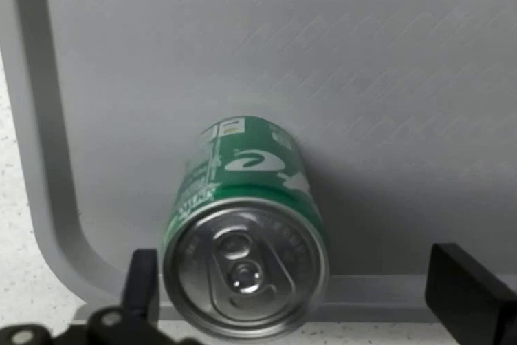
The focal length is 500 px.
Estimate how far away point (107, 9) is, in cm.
23.1
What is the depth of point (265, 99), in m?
0.242
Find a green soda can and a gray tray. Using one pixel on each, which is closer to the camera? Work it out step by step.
Green soda can: pixel (245, 259), depth ≈ 15.9 cm
Gray tray: pixel (440, 75), depth ≈ 23.3 cm
Comparison: 15.9 < 23.3
Answer: green soda can
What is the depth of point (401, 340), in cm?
29.4
